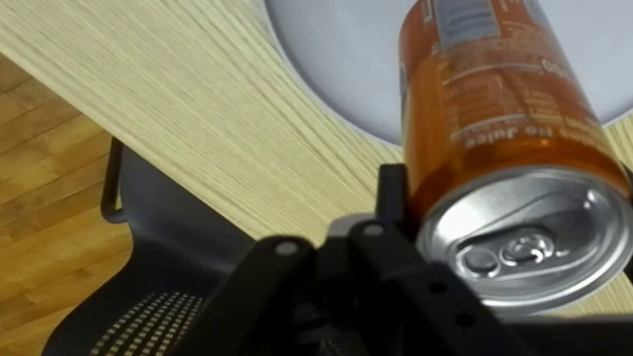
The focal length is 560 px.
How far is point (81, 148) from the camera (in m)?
1.277
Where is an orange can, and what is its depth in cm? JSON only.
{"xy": [517, 179], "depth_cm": 11.8}
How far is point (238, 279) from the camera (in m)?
0.107
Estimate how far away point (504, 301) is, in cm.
14.3
